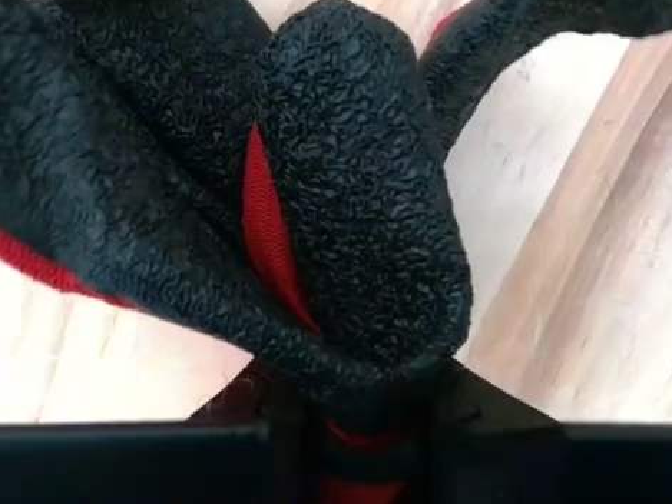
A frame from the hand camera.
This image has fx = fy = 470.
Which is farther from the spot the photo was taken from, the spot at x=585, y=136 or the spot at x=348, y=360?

the spot at x=585, y=136

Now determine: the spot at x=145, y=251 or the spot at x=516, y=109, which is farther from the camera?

the spot at x=516, y=109

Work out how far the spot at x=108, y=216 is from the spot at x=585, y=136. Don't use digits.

one hundred fourteen millimetres

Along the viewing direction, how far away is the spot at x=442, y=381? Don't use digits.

seventy-one millimetres

